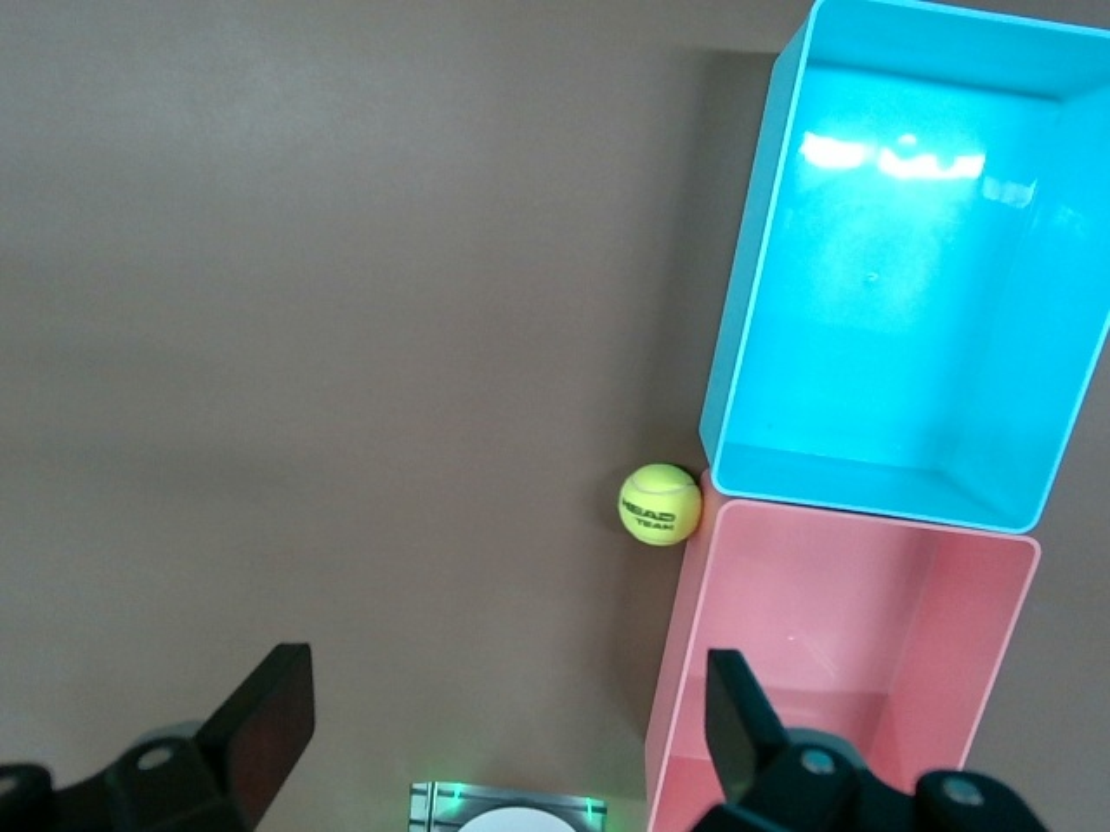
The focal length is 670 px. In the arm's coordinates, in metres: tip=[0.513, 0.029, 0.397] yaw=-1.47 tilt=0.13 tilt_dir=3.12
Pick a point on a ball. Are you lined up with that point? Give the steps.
Ball: at (661, 498)
Spot straight below the gripper: (548, 374)
Error right in the picture ≈ 0.089 m
Error up in the picture ≈ -0.093 m
Picture right, in the arm's axes = (cos(yaw), sin(yaw)) = (cos(-1.47), sin(-1.47)) = (0.101, -0.995)
Picture up, in the arm's axes = (-sin(yaw), cos(yaw)) = (0.995, 0.101)
Move = error right · picture right + error up · picture up = 0.089 · (0.101, -0.995) + (-0.093) · (0.995, 0.101) = (-0.084, -0.098) m
Target = tip + move = (0.513, 0.029) + (-0.084, -0.098) = (0.429, -0.069) m
Distance to move = √((-0.084)² + (-0.098)²) = 0.129 m
Lined up (within 0.02 m)? 0.129 ≥ 0.02, so no
